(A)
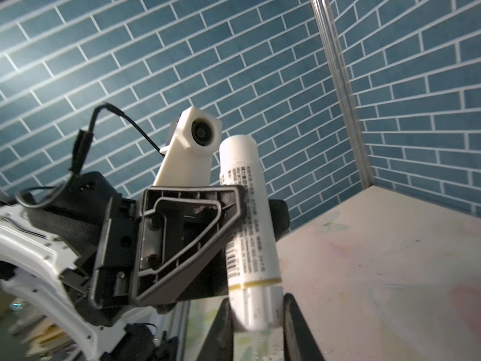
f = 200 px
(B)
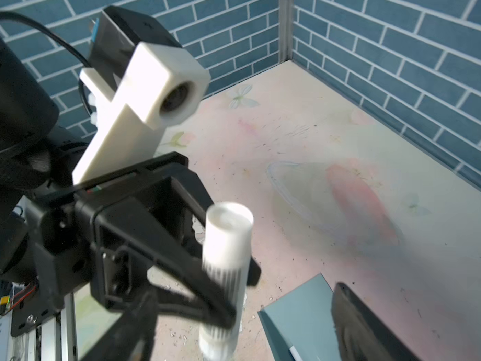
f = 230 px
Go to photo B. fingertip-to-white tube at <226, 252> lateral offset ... Left: 0.6 centimeters
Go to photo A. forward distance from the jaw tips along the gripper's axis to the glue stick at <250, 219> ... 1.8 centimeters
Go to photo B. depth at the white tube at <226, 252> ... 10.9 centimeters
